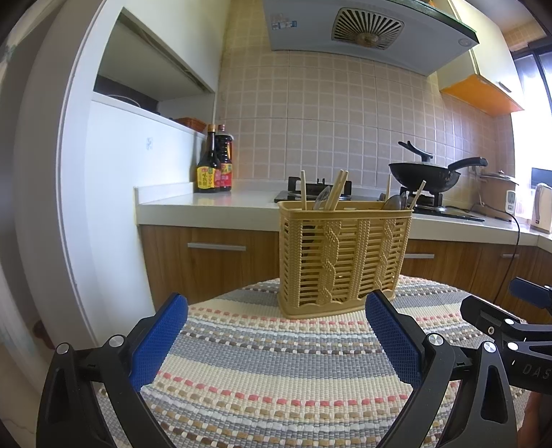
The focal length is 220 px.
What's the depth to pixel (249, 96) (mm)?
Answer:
968 mm.
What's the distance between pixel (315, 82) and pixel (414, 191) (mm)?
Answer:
694 mm.
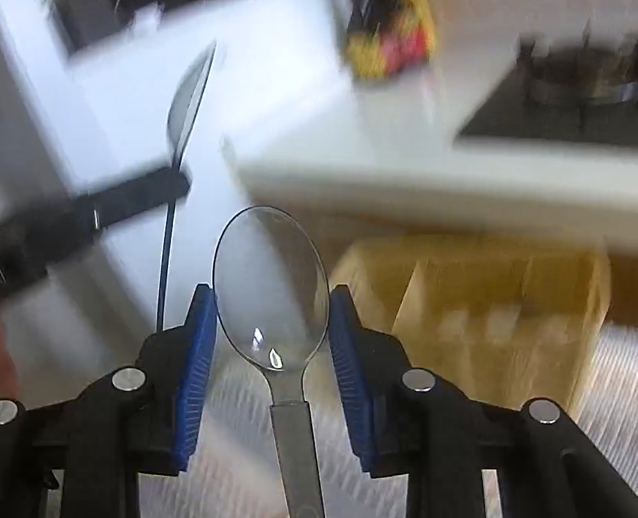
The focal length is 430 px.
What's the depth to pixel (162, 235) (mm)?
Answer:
616 mm.
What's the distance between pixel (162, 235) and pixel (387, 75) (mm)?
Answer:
531 mm.
